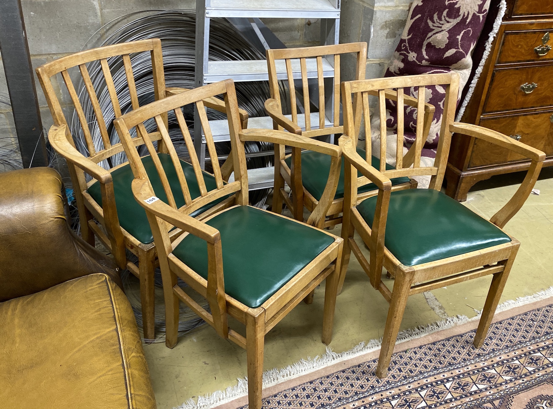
[request] Before I go further, how long is the wooden armchair @ [426, 215]? I need it in feet.
[reply] Approximately 3.1 feet
[request] Can you estimate how wide the wooden armchair @ [426, 215] actually is? I need it in feet.
[reply] Approximately 2.1 feet
[request] How far back from the lens is the curved wooden arm @ [514, 148]? I need it in feet.
[reply] Approximately 7.5 feet
[request] How long is the ladder step @ [261, 70] from one end to the other? I need it in feet.
[reply] Approximately 1.8 feet
[request] Kindly provide the distance between the curved wooden arm @ [514, 148] and the chair leg @ [393, 321]. I need it in feet.
[reply] Approximately 2.4 feet
[request] how long is the green leather seat cushion @ [255, 252]
I need it in feet.
[reply] Approximately 1.7 feet
[request] For this photo, is the green leather seat cushion @ [255, 252] or the ladder step @ [261, 70] closer to the camera?
[reply] The green leather seat cushion
